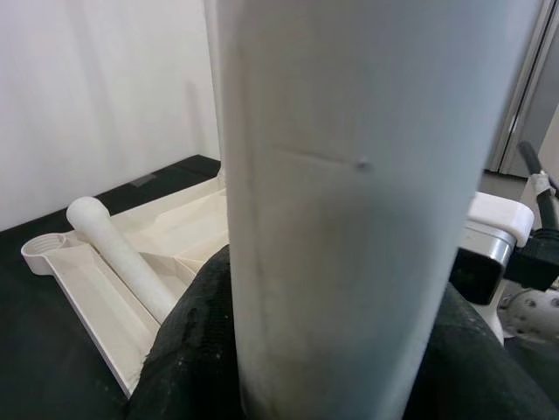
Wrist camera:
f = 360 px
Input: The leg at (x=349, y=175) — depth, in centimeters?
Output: approximately 5.4 cm
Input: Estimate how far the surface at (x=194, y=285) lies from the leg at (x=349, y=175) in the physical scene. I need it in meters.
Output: approximately 0.040 m
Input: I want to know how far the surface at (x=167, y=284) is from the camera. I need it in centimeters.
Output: approximately 46.5 cm
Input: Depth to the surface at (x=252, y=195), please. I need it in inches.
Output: approximately 2.4 in
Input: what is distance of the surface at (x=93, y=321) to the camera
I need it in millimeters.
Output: approximately 417 mm
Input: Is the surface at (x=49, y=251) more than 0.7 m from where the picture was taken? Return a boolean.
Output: false
